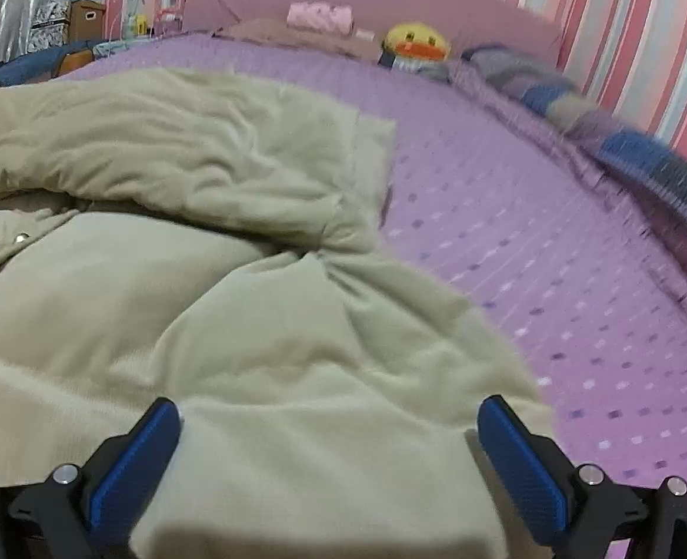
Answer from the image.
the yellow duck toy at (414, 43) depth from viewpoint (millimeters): 1318
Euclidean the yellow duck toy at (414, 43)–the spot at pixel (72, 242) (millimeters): 1595
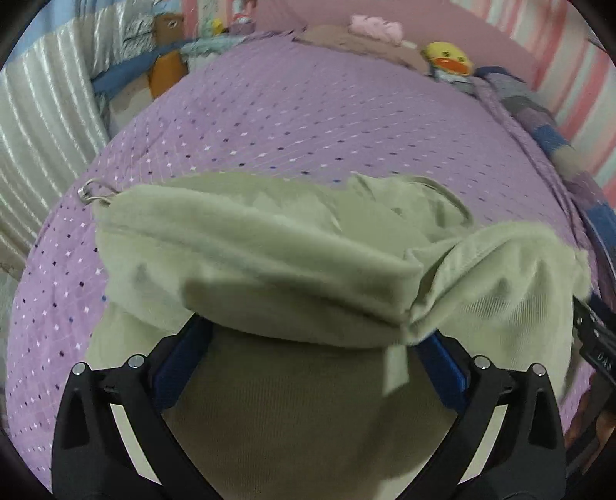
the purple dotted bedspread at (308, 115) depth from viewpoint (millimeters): 427
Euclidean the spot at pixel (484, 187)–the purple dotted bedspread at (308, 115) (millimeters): 406
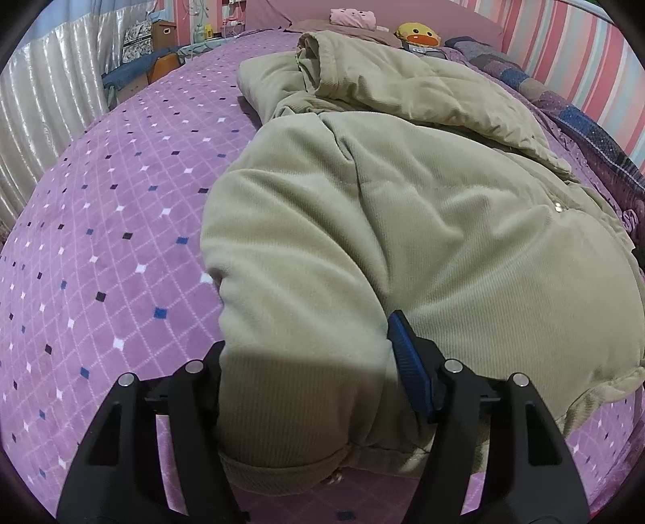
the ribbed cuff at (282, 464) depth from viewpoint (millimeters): 56
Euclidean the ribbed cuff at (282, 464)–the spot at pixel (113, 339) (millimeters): 116
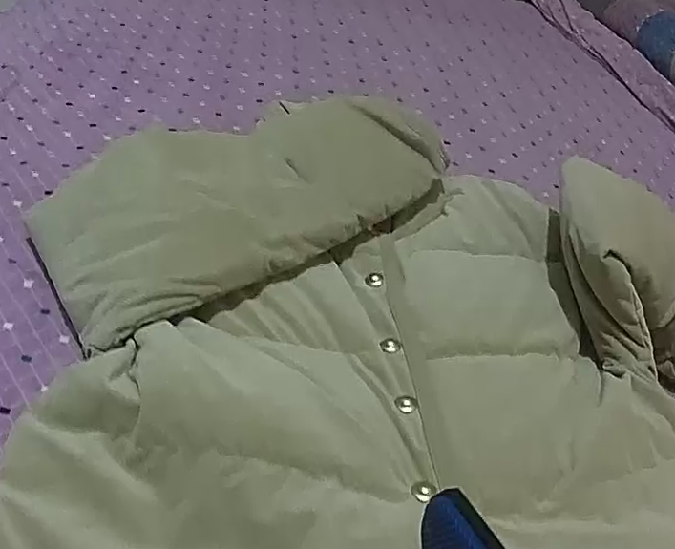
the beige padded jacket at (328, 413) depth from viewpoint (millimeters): 361
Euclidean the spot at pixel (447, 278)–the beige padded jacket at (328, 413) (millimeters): 206
